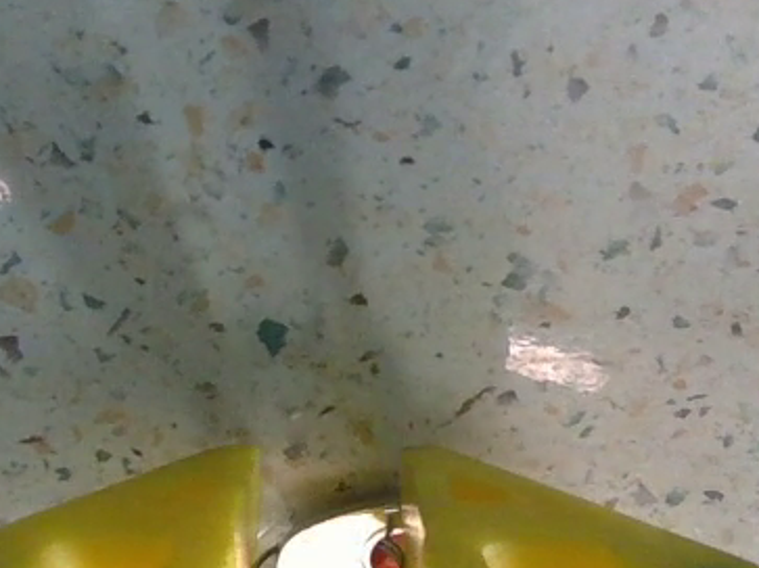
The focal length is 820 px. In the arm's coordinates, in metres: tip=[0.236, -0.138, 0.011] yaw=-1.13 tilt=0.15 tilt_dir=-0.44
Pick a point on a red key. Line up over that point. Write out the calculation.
Red key: at (385, 562)
Spot straight below the gripper: (326, 471)
Gap right in the image ≈ 0.007 m
Gap up in the image ≈ -0.013 m
Image right, in the arm's axes = (cos(yaw), sin(yaw)) = (cos(-1.13), sin(-1.13)) = (0.427, -0.904)
Image up, in the arm's axes = (-sin(yaw), cos(yaw)) = (0.904, 0.427)
Move = gap right * image right + gap up * image up = 0.007 * (0.427, -0.904) + (-0.013) * (0.904, 0.427) = (-0.009, -0.012) m
New position = tip + move = (0.236, -0.138) + (-0.009, -0.012) = (0.227, -0.150) m
Length of the move = sqrt((-0.009)^2 + (-0.012)^2) = 0.015 m
Lined up before moving (within 0.02 m)? 0.015 < 0.02, so yes
